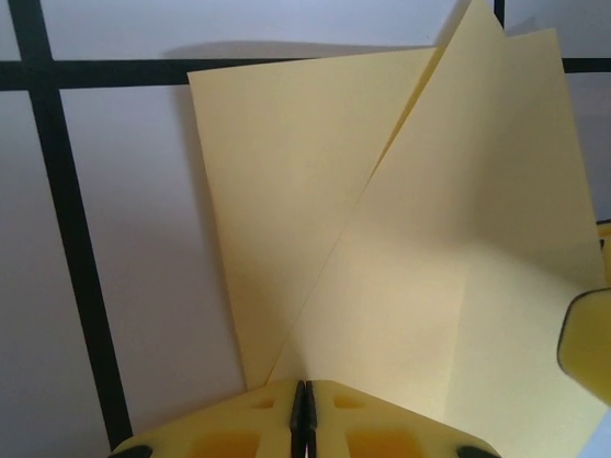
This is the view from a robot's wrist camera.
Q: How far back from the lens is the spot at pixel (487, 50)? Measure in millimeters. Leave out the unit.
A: 105
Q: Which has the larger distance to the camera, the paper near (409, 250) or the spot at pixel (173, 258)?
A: paper near (409, 250)
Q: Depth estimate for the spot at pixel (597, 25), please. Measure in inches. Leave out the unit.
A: 5.0
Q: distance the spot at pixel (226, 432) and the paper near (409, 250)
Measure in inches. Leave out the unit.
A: 2.2
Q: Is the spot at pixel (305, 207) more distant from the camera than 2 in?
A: Yes.
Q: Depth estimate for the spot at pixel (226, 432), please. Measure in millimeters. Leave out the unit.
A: 70
